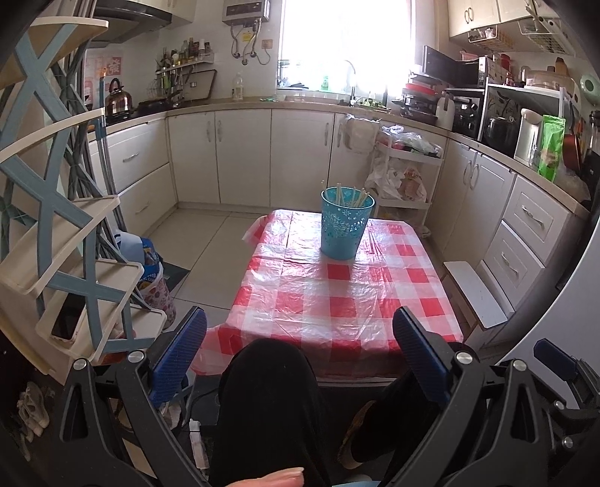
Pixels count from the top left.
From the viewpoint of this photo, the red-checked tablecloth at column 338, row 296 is 49.7 cm away.
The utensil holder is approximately 11.3 cm in width.
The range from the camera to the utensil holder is 53.7 cm.
